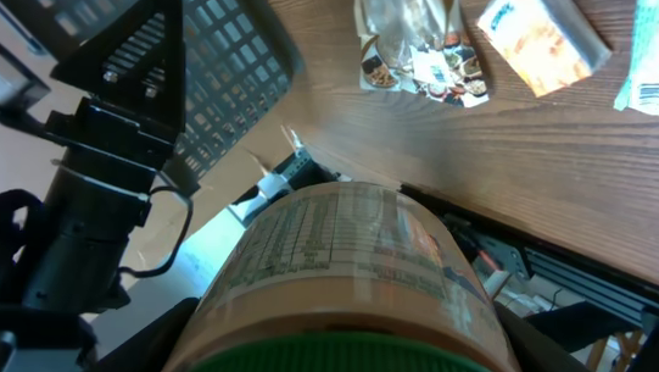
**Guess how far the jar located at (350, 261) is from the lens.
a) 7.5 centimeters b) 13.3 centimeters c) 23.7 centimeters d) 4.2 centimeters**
a)

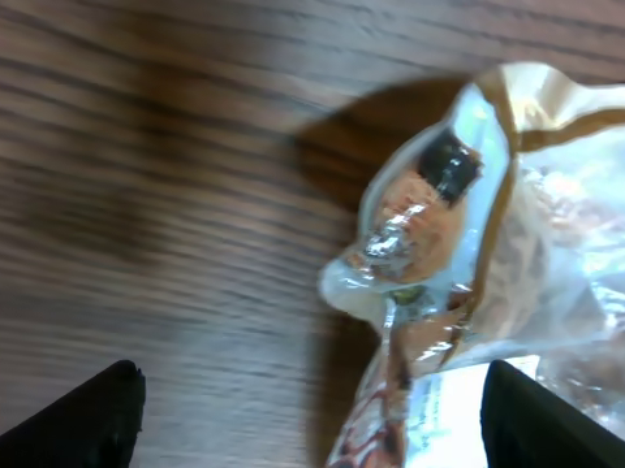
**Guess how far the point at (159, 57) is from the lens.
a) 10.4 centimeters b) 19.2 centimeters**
a)

